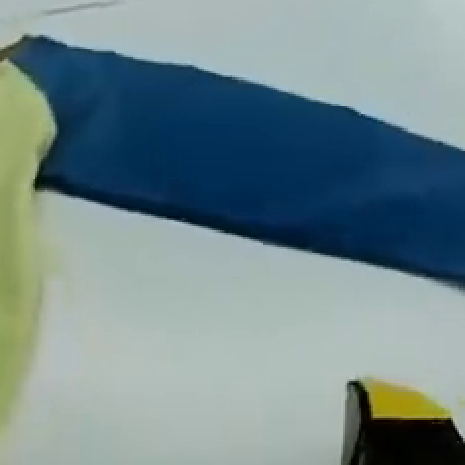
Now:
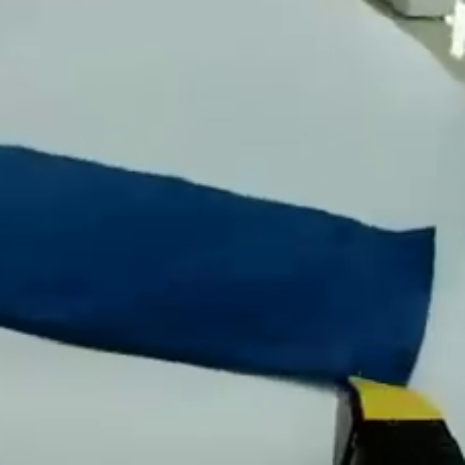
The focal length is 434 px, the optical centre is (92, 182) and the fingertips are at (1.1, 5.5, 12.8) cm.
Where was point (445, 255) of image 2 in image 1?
out of view
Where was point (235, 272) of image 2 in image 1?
[411, 194]
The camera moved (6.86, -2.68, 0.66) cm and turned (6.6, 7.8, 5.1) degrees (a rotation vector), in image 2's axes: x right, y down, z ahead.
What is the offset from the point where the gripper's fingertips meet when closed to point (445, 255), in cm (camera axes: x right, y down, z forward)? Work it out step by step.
Match in image 1: out of view, so can't triangulate
Depth: about 15.3 cm
Right of the camera: about 16.8 cm
Down from the camera: about 3.5 cm
From the fingertips = (right, down, depth) - fingertips = (16.8, 3.5, 15.3) - (1.1, 5.5, 12.8) = (15.7, -2.0, 2.5) cm
Between the fingers? no
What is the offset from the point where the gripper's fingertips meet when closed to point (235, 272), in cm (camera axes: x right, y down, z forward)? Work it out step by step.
Match in image 1: (411, 194)
Lens distortion: too large to triangulate
Depth: about 18.1 cm
Right of the camera: about 6.3 cm
Down from the camera: about 4.0 cm
From the fingertips = (right, down, depth) - fingertips = (6.3, 4.0, 18.1) - (1.1, 5.5, 12.8) = (5.2, -1.5, 5.3) cm
Between the fingers? no
